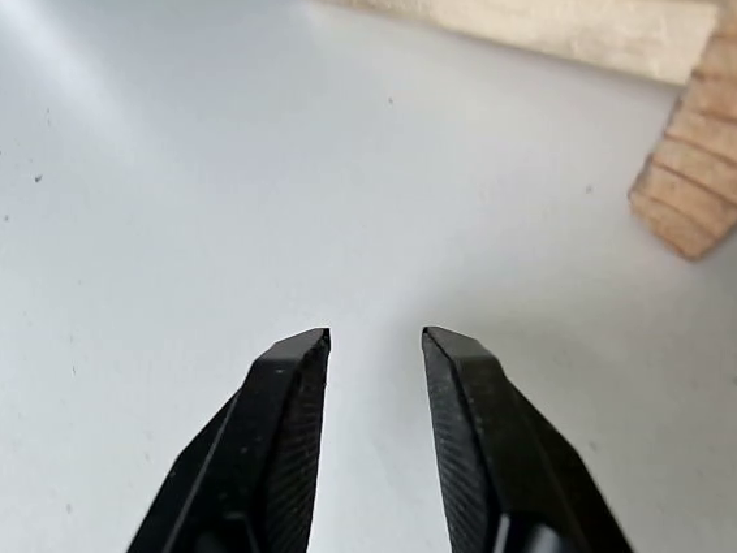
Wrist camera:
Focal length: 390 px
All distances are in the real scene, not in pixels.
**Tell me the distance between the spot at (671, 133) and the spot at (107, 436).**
Best guess: 181 mm.

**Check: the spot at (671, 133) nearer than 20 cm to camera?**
Yes

